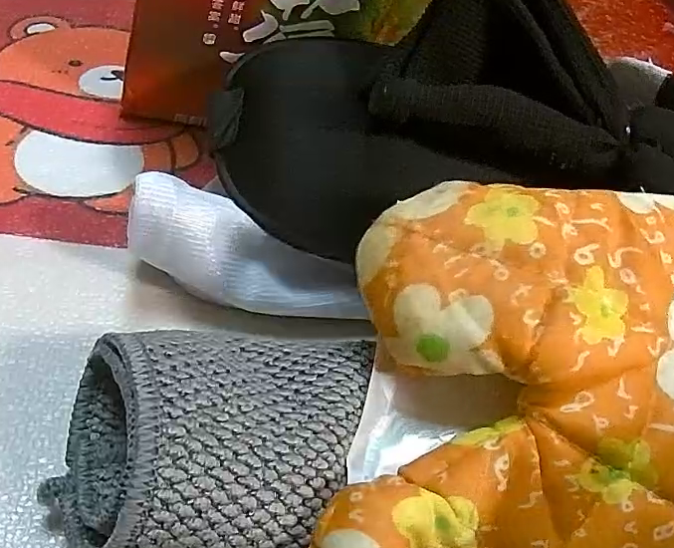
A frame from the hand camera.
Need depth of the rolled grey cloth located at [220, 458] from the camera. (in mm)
The camera is 141 mm from the rolled grey cloth located at [220, 458].
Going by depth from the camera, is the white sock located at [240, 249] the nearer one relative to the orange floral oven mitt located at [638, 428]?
nope
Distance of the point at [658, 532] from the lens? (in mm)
That's 146 mm.
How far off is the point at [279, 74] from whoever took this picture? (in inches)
Its depth is about 9 in.
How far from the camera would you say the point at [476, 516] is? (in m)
Maybe 0.14 m.
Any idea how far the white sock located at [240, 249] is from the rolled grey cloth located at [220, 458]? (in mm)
Roughly 79 mm.
